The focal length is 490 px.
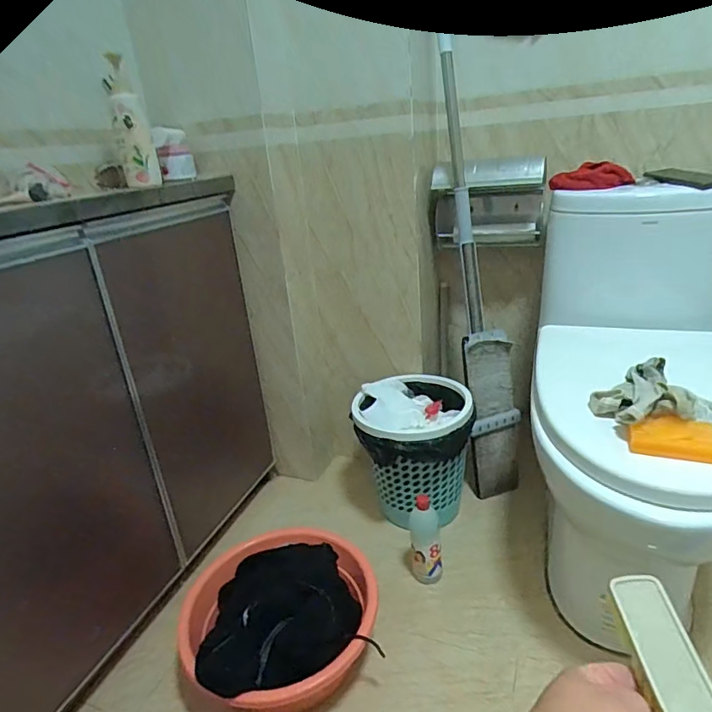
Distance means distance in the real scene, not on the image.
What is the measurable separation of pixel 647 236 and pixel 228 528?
3.537 ft

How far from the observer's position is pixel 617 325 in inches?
39.46

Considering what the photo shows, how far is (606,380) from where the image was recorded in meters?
0.840

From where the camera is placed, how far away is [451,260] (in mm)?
1267

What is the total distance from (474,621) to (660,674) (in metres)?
0.663

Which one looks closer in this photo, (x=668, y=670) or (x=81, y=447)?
(x=668, y=670)

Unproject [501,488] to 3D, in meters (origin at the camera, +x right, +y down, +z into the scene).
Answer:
(0.351, 0.321, 1.199)

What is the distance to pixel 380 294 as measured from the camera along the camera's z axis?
3.809 ft

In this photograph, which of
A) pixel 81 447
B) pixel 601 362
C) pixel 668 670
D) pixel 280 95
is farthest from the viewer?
pixel 280 95

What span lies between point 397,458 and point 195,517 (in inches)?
18.81

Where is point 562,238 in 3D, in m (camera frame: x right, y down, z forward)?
(0.412, -0.234, 0.987)

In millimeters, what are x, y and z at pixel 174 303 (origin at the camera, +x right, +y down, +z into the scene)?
(-369, -106, 1007)

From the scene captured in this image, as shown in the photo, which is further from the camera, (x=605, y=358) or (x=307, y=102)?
(x=307, y=102)

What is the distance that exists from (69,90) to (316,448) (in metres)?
0.920

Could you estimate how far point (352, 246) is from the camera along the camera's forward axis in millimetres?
1146

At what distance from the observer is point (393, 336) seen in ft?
3.913

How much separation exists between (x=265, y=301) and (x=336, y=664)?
2.397 ft

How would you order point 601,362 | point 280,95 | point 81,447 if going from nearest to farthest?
point 81,447, point 601,362, point 280,95

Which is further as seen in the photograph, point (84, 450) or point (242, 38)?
point (242, 38)

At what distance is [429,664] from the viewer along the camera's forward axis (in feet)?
2.773

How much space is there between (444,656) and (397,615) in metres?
0.107

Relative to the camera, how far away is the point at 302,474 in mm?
1304

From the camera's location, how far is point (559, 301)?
3.389 feet
